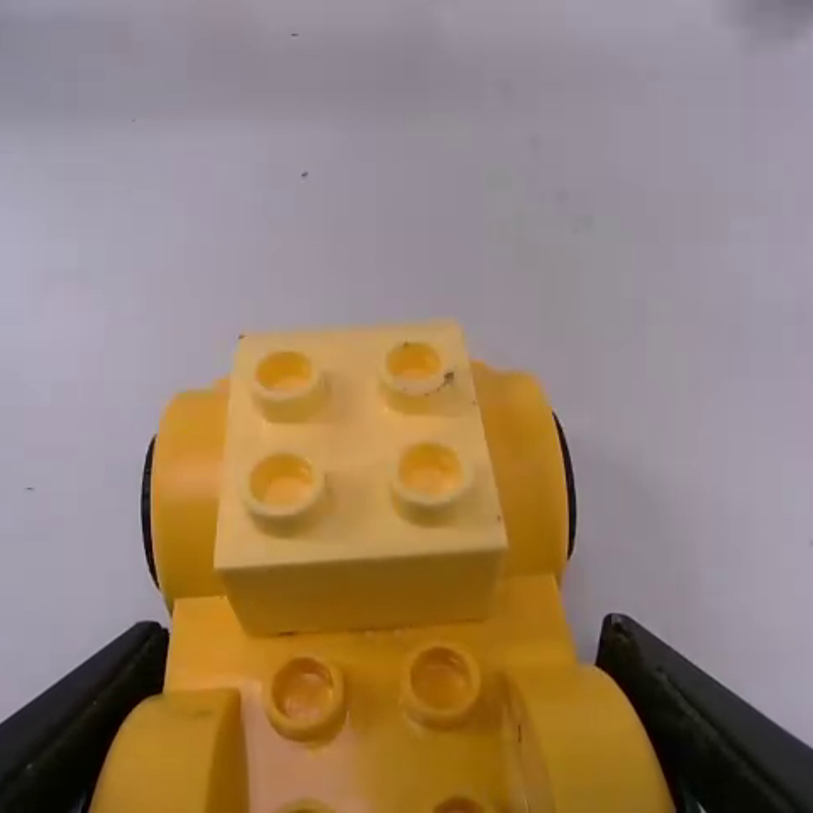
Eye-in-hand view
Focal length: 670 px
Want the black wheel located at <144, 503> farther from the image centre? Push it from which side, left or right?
right
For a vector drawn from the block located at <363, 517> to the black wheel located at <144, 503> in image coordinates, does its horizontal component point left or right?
left
